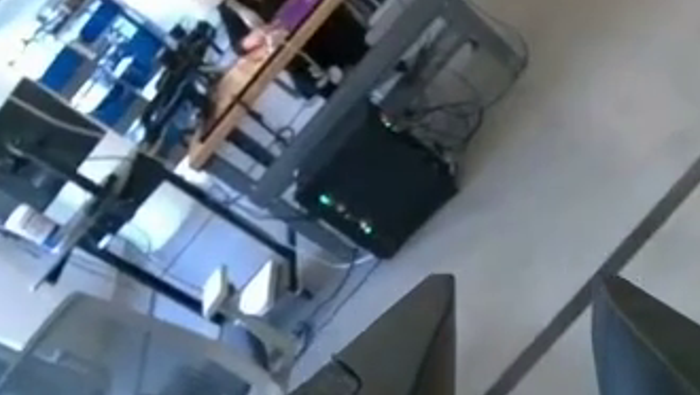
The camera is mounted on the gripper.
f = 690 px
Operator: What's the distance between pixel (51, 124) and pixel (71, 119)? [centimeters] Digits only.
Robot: 7.2
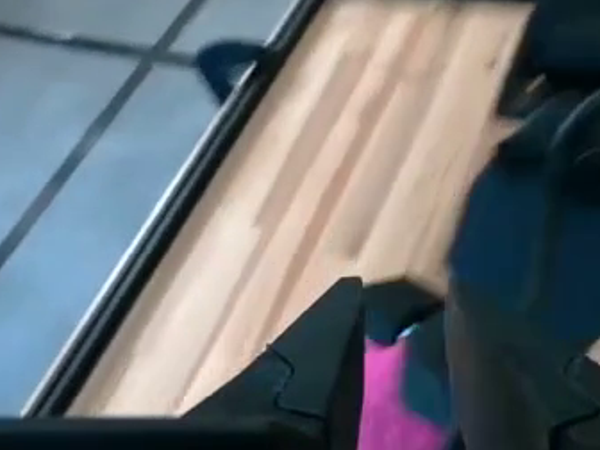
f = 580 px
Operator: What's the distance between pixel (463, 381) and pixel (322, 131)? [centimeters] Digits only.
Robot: 50.6
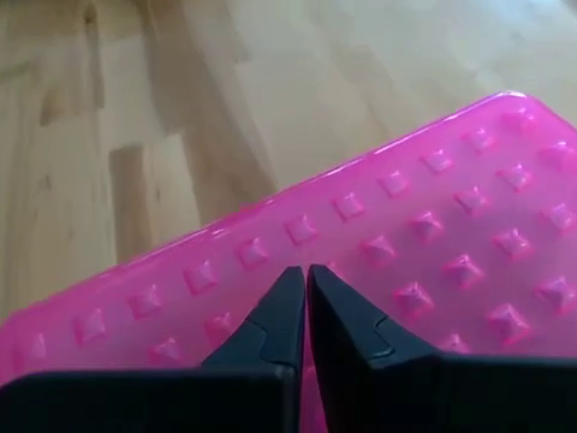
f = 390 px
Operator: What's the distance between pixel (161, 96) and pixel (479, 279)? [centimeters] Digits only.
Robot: 14.3
